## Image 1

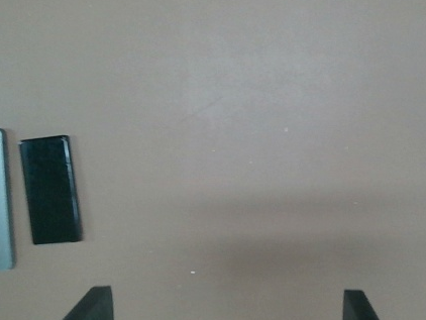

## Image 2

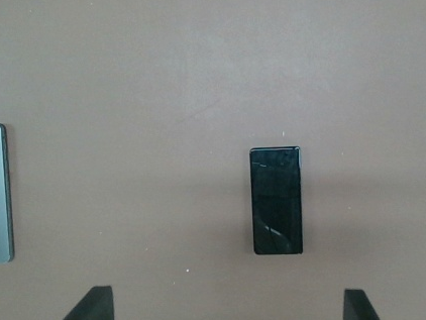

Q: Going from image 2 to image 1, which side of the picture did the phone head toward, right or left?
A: left
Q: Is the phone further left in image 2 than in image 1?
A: no
